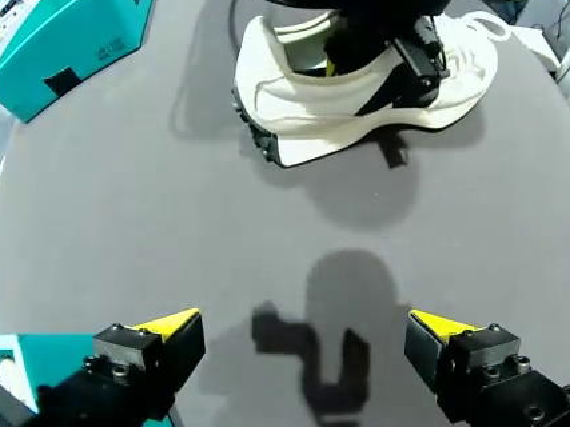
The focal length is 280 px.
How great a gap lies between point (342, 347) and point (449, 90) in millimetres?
247

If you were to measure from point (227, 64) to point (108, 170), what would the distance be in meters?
0.187

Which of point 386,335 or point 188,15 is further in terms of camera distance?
point 188,15

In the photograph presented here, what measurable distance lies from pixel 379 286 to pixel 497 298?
0.116m

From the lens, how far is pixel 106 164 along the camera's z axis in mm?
284

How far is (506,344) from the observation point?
0.183ft

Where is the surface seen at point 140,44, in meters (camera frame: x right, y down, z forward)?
(-0.238, -0.264, 0.348)

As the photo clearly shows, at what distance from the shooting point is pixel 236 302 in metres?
0.223

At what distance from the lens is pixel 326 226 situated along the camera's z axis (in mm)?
233

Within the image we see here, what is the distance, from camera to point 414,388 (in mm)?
183

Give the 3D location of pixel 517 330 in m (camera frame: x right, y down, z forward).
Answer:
(0.212, 0.111, 0.180)

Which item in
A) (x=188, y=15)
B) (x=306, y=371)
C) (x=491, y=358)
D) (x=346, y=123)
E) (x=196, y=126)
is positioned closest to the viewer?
(x=491, y=358)

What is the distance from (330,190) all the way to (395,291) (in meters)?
0.103

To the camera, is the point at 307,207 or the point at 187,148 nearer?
the point at 307,207

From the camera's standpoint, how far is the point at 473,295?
0.650ft

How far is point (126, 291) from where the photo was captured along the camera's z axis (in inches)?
9.33

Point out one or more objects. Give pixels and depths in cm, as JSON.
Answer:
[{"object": "shoe", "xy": [341, 95], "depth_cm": 18.7}]

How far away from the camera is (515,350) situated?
5.5 centimetres
